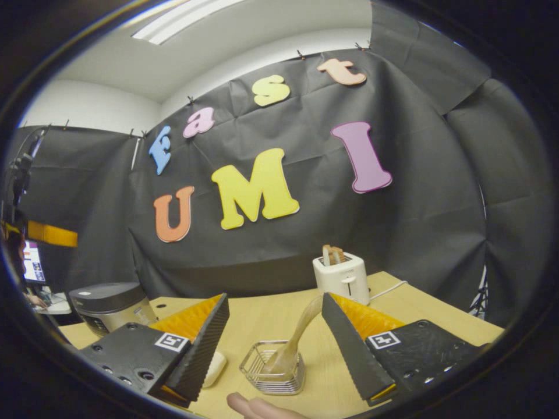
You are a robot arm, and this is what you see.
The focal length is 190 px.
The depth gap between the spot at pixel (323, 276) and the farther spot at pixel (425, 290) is 9.9cm.
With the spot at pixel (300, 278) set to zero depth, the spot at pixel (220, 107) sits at 21.2cm.
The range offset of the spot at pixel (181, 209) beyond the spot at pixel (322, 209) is 22.2cm.
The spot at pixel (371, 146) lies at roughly 63.4cm from the camera.
